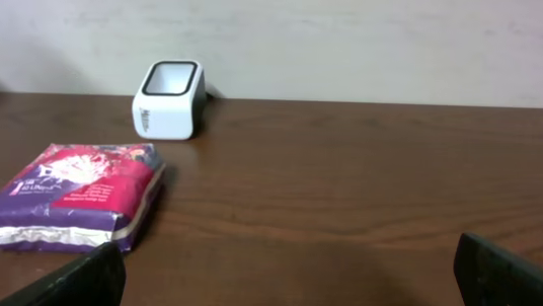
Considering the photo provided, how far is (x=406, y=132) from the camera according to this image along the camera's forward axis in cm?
49.6

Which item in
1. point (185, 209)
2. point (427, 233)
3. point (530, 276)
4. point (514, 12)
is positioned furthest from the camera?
point (514, 12)

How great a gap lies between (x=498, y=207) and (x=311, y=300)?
239 mm

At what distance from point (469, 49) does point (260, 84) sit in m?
0.36

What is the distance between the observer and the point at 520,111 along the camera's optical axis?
1.799 feet

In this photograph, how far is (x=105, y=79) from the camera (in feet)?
2.07

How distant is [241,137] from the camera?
0.50m

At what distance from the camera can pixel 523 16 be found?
49.1 centimetres

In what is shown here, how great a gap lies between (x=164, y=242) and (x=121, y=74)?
418 millimetres

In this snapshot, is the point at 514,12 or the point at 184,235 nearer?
the point at 184,235

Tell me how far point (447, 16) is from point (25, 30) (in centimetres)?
72.5

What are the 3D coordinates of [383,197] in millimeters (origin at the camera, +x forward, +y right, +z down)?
(370, 128, 50)

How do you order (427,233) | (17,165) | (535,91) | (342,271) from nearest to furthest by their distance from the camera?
1. (342,271)
2. (427,233)
3. (17,165)
4. (535,91)

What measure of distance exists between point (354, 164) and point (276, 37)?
0.26 meters

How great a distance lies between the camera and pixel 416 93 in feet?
1.89

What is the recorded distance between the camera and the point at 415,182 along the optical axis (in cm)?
39.0

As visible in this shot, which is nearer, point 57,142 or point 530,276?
point 530,276

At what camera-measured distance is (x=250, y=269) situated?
294 millimetres

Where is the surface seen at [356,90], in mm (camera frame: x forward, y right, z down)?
(585, 153, -112)

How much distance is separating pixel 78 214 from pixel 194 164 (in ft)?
0.56

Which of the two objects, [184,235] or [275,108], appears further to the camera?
[275,108]

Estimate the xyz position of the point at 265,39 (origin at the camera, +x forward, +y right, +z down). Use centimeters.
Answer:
(55.5, -0.9, -19.3)

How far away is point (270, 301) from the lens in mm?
267
